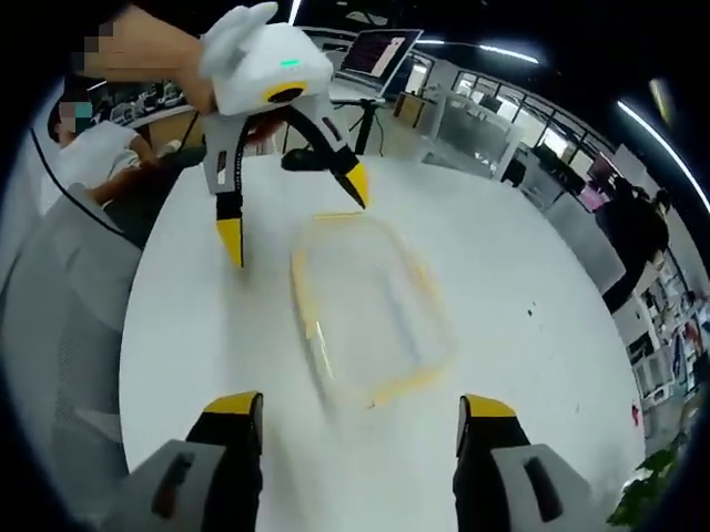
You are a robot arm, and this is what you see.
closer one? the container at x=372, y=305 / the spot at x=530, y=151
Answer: The container at x=372, y=305
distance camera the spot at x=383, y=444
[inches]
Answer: 7.0 inches
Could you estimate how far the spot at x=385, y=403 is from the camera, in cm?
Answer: 20.3 centimetres
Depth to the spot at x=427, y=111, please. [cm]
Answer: 340.4 centimetres
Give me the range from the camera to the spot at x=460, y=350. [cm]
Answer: 25.4 centimetres
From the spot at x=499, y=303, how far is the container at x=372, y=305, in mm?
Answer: 214 millimetres
